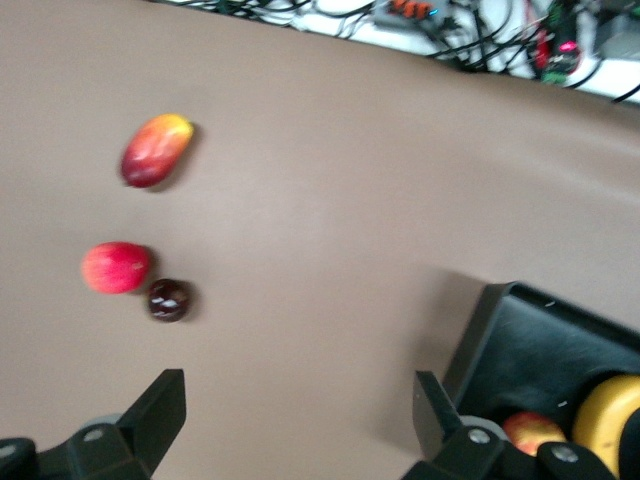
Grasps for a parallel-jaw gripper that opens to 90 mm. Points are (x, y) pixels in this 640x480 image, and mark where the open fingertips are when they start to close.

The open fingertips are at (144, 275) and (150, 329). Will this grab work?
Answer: No

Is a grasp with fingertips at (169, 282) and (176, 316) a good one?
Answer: No

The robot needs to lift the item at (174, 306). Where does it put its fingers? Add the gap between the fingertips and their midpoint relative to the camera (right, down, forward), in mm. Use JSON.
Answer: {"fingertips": [[166, 271], [180, 327]], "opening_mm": 81, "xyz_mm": [-211, 78, 543]}

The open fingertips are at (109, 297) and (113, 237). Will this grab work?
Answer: Yes

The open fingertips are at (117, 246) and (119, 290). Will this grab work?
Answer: No

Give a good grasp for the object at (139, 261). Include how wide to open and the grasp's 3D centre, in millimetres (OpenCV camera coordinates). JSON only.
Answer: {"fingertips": [[116, 235], [120, 300]], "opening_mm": 90, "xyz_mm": [-284, 33, 534]}

